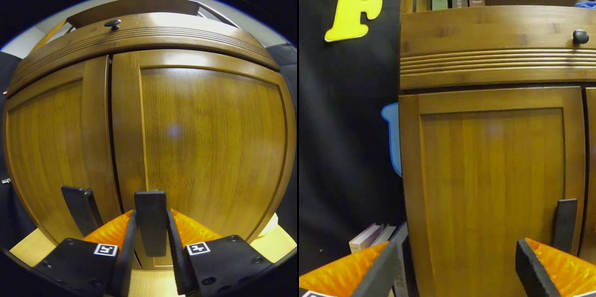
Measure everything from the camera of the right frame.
> Distance from the spot at (540, 262) to the spot at (580, 161)? [cm] Answer in a sentence.
A string stretched from the spot at (580, 161) to the spot at (540, 262) would measure 27.5 centimeters.
> Distance from the spot at (521, 106) to the spot at (330, 22)? [cm] Answer in a sentence.
A string stretched from the spot at (330, 22) to the spot at (521, 106) would measure 88.6 centimeters.
> Distance from the spot at (352, 102) to the spot at (539, 24)? [cm] Answer in a sentence.
A string stretched from the spot at (539, 24) to the spot at (352, 102) would measure 69.6 centimeters.
> How much distance separates the camera from the spot at (540, 262)? [cm] Answer in a sentence.
The spot at (540, 262) lies at roughly 11.7 centimeters from the camera.
> Which is the more distant of the spot at (330, 22) and the spot at (580, 161)? Answer in a sentence.
Of the two, the spot at (330, 22) and the spot at (580, 161), the farther is the spot at (330, 22).
> Can you tell how far the spot at (521, 106) is from the camera? [cm] Answer in a sentence.
The estimated depth of the spot at (521, 106) from the camera is 34.4 centimeters.
> From where the camera sits, does the spot at (330, 210) lie nearer than the spot at (539, 24)? Return a boolean.
False
> In this picture, how far from the camera is the spot at (352, 102)? [cm] Answer in a sentence.
Measured from the camera, the spot at (352, 102) is 82.2 centimeters away.
